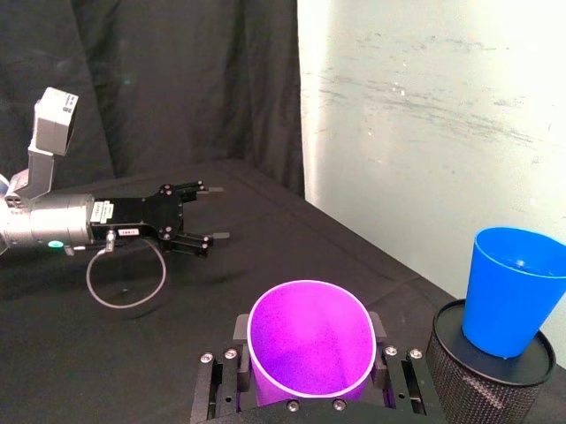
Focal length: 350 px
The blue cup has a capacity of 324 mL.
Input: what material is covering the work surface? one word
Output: Cloth
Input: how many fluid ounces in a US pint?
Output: There are 16 US fluid ounces in a US pint.
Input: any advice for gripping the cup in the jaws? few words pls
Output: Squeeze gently, keep it upright
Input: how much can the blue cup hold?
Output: The blue cup can hold 324 mL.
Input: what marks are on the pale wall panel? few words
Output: Dark horizontal scuffs and scratches
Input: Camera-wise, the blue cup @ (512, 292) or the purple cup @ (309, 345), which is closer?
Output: the purple cup
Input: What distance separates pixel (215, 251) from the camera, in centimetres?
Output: 54.3cm
